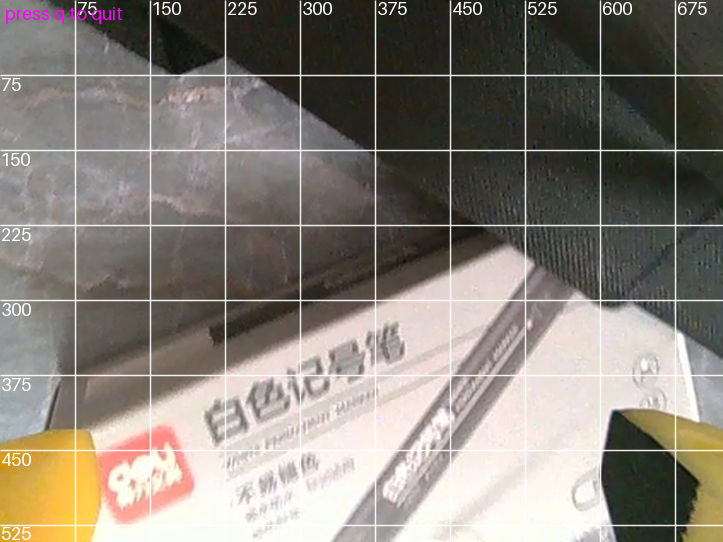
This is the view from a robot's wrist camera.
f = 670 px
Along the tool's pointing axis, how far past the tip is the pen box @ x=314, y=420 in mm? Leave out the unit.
37
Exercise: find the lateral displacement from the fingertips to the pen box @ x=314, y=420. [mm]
7 left
